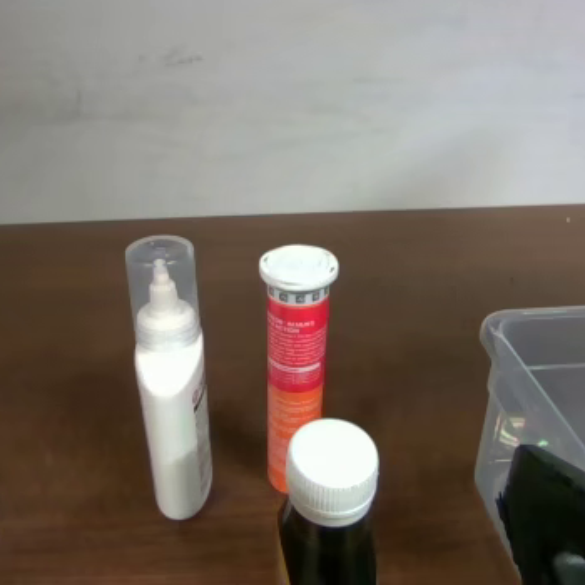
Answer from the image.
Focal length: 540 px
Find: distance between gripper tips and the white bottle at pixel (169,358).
about 15.1 cm

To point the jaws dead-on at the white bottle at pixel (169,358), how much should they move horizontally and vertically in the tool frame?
left by 3.4 cm, down by 6.4 cm

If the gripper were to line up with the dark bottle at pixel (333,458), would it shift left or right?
right

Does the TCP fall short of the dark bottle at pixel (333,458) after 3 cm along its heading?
yes

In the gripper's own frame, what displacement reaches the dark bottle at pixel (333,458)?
right by 2.9 cm, down by 5.5 cm, forward by 6.2 cm

